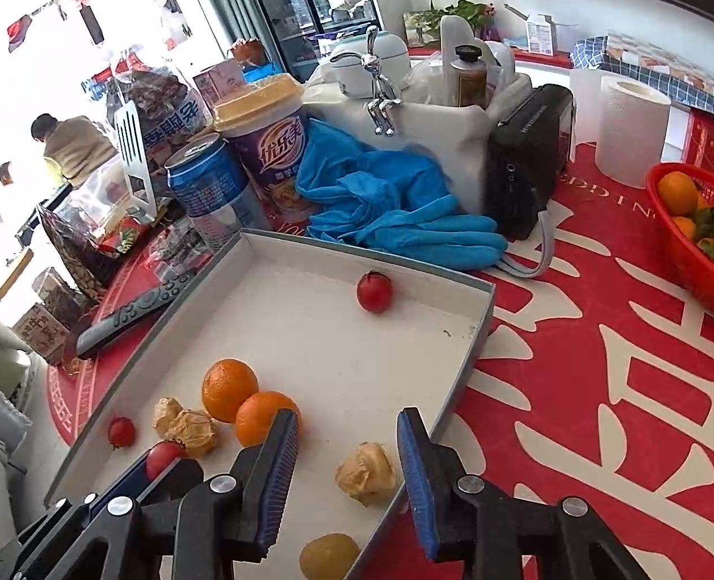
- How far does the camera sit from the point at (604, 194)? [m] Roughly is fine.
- ~0.26 meters
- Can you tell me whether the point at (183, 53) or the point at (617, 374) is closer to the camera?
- the point at (617, 374)
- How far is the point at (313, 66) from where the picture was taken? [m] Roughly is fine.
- ~2.01 meters
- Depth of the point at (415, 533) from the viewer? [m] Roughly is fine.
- ~0.13 meters
